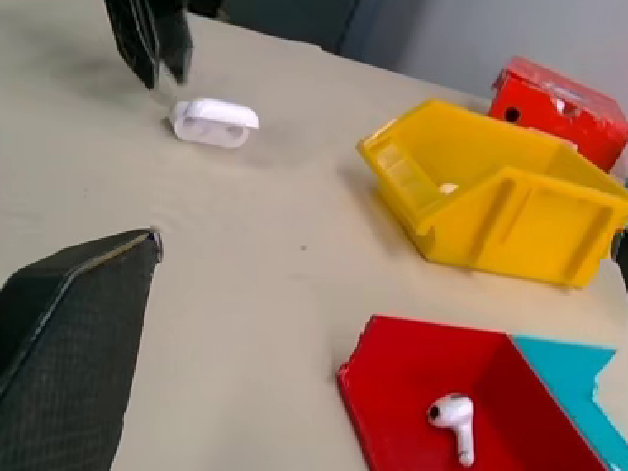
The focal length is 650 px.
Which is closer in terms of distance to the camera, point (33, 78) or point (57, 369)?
point (57, 369)

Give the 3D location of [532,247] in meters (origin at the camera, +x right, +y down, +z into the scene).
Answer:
(0.150, 0.008, 0.438)

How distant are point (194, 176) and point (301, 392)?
0.183 m

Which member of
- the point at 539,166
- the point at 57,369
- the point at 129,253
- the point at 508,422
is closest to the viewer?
the point at 57,369

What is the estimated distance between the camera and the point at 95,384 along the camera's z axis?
7.8 cm

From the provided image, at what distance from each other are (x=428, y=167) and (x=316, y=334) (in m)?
0.237

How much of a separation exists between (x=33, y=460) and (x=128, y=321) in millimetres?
28

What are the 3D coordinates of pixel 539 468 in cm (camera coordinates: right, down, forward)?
(9.1, 9.4, 26.1)

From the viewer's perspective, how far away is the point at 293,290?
1.098ft

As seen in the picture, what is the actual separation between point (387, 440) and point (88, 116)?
286mm

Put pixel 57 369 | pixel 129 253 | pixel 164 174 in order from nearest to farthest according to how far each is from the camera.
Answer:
pixel 57 369 → pixel 129 253 → pixel 164 174

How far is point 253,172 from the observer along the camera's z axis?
442mm

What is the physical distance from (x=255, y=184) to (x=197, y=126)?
0.055 meters

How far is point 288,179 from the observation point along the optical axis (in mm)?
456

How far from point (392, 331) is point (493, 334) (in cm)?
5.2

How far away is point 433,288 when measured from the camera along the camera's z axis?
1.303ft

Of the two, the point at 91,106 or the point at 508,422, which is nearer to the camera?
the point at 508,422

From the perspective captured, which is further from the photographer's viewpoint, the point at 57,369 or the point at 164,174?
the point at 164,174

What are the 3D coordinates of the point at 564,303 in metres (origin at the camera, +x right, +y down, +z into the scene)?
(0.174, 0.047, 0.446)

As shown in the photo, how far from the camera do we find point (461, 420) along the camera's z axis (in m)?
0.271

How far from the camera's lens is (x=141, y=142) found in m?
0.417

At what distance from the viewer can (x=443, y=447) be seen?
0.268 m

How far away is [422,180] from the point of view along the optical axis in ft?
1.406
